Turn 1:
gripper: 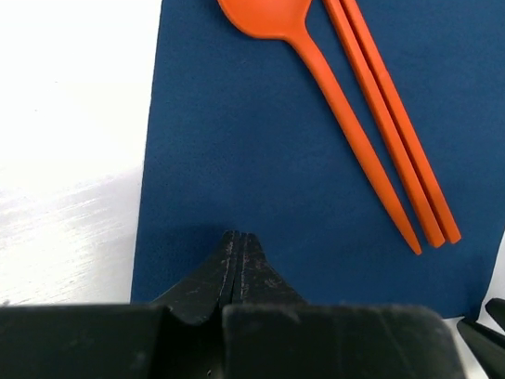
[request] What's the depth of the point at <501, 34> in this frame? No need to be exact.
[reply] 176mm
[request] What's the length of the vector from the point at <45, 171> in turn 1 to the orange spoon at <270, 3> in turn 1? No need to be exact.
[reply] 105mm
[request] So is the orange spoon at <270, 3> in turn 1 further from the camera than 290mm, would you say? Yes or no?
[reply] no
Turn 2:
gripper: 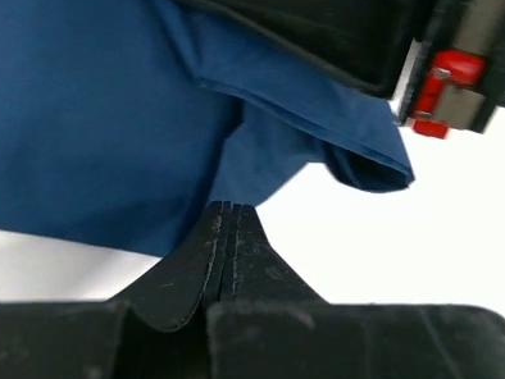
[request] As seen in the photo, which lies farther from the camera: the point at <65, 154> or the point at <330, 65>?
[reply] the point at <65, 154>
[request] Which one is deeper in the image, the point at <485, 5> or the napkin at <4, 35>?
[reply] the napkin at <4, 35>
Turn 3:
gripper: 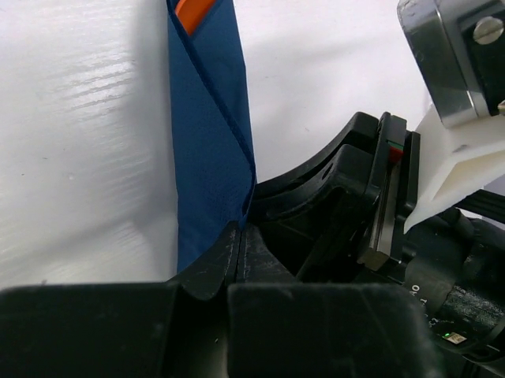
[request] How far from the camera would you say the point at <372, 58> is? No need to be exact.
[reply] 291mm
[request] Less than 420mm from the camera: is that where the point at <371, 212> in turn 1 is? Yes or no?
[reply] yes
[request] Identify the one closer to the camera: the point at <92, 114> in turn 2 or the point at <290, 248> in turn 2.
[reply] the point at <92, 114> in turn 2
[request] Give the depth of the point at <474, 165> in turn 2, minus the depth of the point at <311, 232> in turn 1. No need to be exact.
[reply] 77mm
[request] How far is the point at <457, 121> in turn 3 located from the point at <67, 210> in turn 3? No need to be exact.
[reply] 168mm
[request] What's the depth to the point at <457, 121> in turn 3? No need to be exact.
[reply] 89mm
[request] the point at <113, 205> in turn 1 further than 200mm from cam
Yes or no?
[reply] no
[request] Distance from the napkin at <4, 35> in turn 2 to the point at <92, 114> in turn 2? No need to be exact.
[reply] 30mm
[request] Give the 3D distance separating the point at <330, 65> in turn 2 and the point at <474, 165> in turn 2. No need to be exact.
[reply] 164mm
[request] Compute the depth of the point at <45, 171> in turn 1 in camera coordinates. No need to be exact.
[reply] 133mm
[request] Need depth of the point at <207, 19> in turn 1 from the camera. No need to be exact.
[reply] 136mm
